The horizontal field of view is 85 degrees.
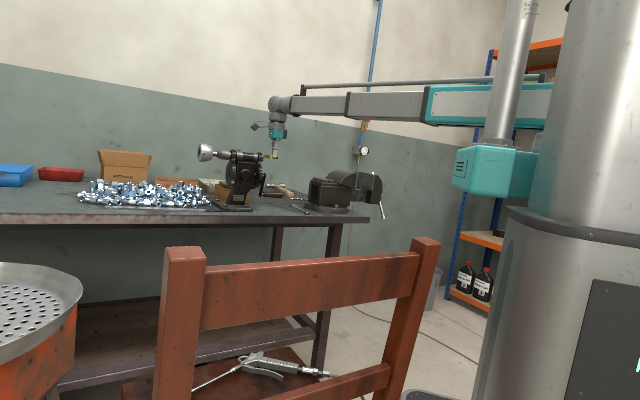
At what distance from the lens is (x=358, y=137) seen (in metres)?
2.194

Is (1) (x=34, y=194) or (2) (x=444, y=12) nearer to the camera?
(1) (x=34, y=194)

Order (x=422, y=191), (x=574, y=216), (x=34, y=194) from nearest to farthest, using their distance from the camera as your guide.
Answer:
(x=574, y=216), (x=34, y=194), (x=422, y=191)

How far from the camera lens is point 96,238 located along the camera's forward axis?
155.3cm

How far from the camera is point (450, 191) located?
9.024 feet

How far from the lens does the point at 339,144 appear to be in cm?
213.0

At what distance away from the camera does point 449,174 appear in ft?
8.883

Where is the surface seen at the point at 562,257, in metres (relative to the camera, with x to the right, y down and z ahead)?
(0.331, 0.079, 0.477)

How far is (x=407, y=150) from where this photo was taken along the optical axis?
2.431 metres

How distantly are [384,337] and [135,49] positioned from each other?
187.9 centimetres

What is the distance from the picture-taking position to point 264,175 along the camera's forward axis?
1222 mm

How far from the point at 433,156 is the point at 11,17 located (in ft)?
7.824

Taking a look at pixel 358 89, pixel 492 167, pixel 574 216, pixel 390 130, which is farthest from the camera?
pixel 390 130

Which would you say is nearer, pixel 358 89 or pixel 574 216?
pixel 574 216

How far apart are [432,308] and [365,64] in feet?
5.481

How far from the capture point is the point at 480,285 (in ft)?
7.918

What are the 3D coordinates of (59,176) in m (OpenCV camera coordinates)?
(-0.940, -0.085, 1.260)

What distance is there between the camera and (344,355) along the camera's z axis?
1.725 metres

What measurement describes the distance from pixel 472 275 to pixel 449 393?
1118 millimetres

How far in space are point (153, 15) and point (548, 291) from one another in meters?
1.730

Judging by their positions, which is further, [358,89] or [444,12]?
[444,12]

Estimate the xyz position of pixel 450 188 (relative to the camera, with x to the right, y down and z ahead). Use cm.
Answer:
(102.5, -9.0, 274.4)

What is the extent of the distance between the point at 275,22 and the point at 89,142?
1.050 meters
